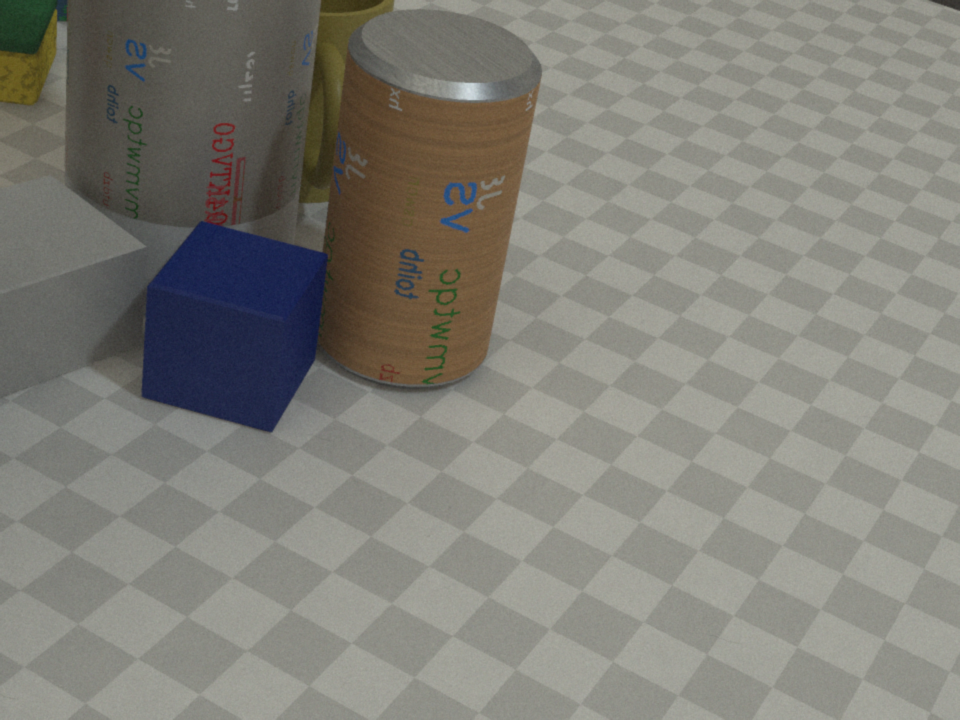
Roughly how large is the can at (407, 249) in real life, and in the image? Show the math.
Actual size: about 13.3 cm
Endpoints: (382, 384), (453, 12)
Apparent size = sqrt((453 - 382)^2 + (384 - 12)^2) = 379 px
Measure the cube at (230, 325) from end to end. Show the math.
Actual size: about 6.5 cm
Endpoints: (207, 414), (254, 235)
Apparent size = sqrt((254 - 207)^2 + (414 - 235)^2) = 185 px
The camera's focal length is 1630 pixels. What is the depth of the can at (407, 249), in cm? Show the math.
Depth = focal length * actual size / apparent size = 1630 * 13.3 / 379 = 57.2 cm
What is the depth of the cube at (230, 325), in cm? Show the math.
Depth = focal length * actual size / apparent size = 1630 * 6.5 / 185 = 57.3 cm
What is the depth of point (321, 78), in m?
0.659
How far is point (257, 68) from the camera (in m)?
0.557
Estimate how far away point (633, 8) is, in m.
0.937
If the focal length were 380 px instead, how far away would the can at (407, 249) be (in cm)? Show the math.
Depth = focal length * actual size / apparent size = 380 * 13.3 / 379 = 13.3 cm
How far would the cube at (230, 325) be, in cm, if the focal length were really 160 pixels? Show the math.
Depth = focal length * actual size / apparent size = 160 * 6.5 / 185 = 5.6 cm
